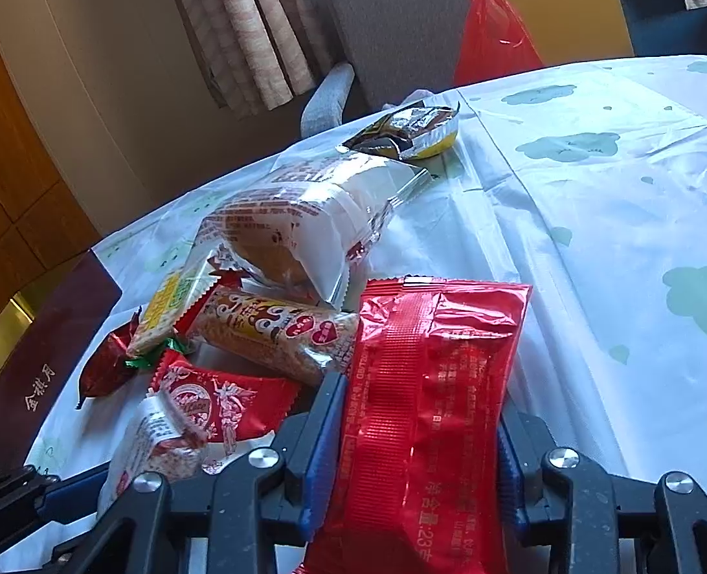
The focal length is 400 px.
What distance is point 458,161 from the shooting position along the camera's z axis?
0.817 feet

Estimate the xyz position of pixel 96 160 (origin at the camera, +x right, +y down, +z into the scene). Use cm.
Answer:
(-117.9, -54.2, 144.4)

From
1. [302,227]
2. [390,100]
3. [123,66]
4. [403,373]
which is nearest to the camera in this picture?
[403,373]

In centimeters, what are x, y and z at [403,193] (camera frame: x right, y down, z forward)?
(2.6, -4.9, 20.5)

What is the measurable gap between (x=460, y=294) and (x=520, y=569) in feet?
0.28

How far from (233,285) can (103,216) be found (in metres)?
1.88

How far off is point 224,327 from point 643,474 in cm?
16.7

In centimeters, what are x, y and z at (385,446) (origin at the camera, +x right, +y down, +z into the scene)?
(0.7, 4.1, 9.6)

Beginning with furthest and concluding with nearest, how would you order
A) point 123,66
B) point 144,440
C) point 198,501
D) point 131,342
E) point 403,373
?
point 123,66, point 131,342, point 144,440, point 403,373, point 198,501

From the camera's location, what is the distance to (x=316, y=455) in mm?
82

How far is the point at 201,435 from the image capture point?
13.7cm

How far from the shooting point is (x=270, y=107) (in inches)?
38.33

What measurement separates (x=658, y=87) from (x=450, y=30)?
0.75 metres

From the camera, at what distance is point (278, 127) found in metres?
1.30

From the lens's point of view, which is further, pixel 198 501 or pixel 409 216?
pixel 409 216

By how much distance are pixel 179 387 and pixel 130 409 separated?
68mm

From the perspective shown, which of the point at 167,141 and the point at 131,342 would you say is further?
the point at 167,141

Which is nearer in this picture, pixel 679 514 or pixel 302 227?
pixel 679 514

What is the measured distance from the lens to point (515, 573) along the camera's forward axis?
78mm

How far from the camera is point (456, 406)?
0.317 feet

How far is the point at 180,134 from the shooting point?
1349 mm

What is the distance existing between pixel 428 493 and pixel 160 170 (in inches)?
66.50

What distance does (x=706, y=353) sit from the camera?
3.54 inches
